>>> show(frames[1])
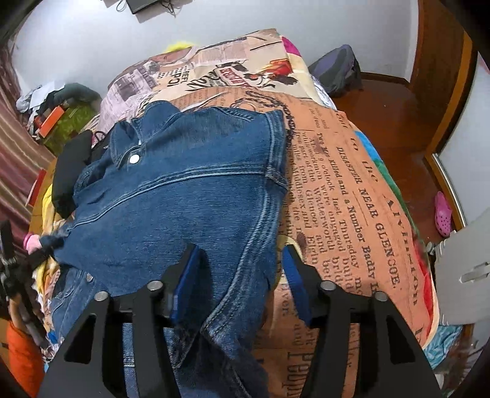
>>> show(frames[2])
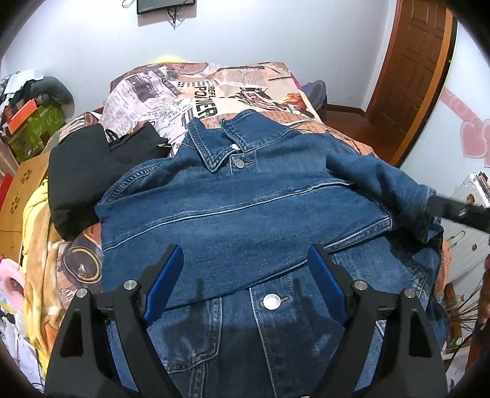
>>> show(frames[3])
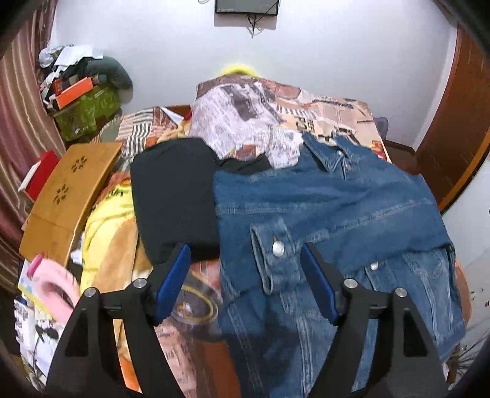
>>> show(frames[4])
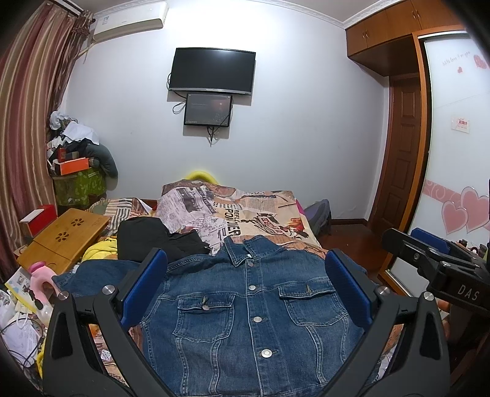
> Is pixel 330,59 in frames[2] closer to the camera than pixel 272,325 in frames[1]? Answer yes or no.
no
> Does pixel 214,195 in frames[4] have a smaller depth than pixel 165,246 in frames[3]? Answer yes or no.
no
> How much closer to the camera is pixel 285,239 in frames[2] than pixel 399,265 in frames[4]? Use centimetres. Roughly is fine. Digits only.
81
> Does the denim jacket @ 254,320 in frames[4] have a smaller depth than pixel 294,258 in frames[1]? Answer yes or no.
no
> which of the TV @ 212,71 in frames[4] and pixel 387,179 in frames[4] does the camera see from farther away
pixel 387,179 in frames[4]
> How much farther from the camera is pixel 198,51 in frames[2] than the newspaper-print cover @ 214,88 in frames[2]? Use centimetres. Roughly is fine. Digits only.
47
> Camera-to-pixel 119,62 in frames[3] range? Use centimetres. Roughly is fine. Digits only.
91
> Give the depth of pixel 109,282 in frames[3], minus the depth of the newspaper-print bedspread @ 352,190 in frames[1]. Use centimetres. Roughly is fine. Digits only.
6
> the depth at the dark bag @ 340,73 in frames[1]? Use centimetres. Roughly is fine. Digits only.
91
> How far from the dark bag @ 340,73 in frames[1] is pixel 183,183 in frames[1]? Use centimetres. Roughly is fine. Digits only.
134
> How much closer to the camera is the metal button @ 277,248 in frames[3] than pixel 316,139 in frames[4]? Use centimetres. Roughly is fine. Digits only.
148
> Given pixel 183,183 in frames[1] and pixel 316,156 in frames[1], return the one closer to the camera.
pixel 183,183 in frames[1]
